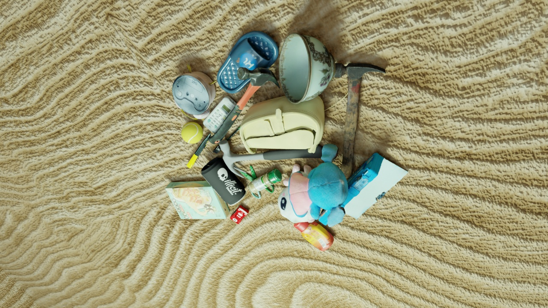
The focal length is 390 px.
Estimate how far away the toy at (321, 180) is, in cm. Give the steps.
Edge pixels: (329, 144), (329, 226)
True size ≈ 22.0 cm
Apparent size = 226 - 144 = 82 px
Distance from the camera = focal length × true size / apparent size = 390 × 22.0 / 82 = 104.6 cm
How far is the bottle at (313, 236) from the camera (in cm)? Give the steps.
Edge pixels: (298, 222), (327, 249)
True size ≈ 12.7 cm
Apparent size = √((327 - 298)² + (249 - 222)²) = 40 px
Distance from the camera = focal length × true size / apparent size = 390 × 12.7 / 40 = 123.8 cm
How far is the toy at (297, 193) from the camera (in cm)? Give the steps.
Edge pixels: (294, 164), (299, 222)
True size ≈ 17.5 cm
Apparent size = √((299 - 294)² + (222 - 164)²) = 58 px
Distance from the camera = focal length × true size / apparent size = 390 × 17.5 / 58 = 117.7 cm
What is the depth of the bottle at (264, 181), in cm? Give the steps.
Edge pixels: (249, 190), (281, 173)
True size ≈ 11.2 cm
Apparent size = √((281 - 249)² + (190 - 173)²) = 36 px
Distance from the camera = focal length × true size / apparent size = 390 × 11.2 / 36 = 121.3 cm
